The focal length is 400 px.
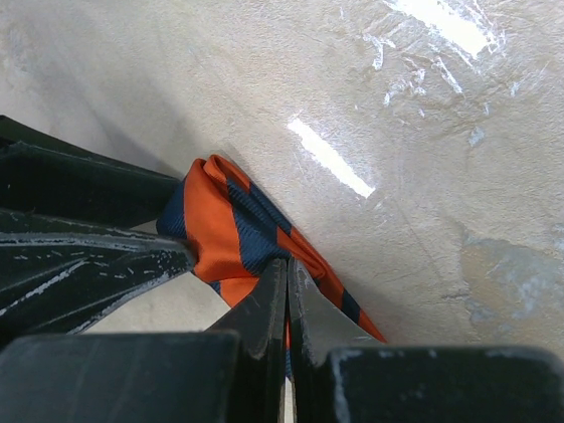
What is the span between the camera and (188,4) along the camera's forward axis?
0.167m

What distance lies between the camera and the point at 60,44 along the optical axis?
215mm

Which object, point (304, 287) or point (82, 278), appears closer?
point (304, 287)

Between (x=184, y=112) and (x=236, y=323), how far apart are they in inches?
4.65

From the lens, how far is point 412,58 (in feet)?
0.409

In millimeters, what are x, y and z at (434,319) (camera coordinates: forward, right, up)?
(134, 53, -37)

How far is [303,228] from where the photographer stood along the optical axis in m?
0.155

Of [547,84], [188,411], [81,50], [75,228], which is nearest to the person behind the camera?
[188,411]

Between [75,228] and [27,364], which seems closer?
[27,364]

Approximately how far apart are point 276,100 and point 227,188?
3.9cm

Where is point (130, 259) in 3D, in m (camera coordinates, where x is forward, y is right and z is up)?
(0.141, -0.054, -0.017)

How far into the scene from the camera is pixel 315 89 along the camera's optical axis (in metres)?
0.144

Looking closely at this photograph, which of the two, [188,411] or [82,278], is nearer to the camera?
[188,411]

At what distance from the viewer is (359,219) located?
14.3 centimetres

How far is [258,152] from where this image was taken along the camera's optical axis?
160 mm

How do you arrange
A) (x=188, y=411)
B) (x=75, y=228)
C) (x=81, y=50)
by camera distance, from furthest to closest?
(x=81, y=50)
(x=75, y=228)
(x=188, y=411)

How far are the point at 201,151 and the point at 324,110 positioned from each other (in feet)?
0.200

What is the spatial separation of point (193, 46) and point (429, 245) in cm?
12.5

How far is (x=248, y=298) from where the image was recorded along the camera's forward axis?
10.3 cm

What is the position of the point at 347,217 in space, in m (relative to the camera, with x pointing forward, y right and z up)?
(0.145, 0.024, -0.002)

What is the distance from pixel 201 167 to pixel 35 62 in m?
0.144

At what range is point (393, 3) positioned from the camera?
125 mm

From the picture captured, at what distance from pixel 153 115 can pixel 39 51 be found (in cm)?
9.6
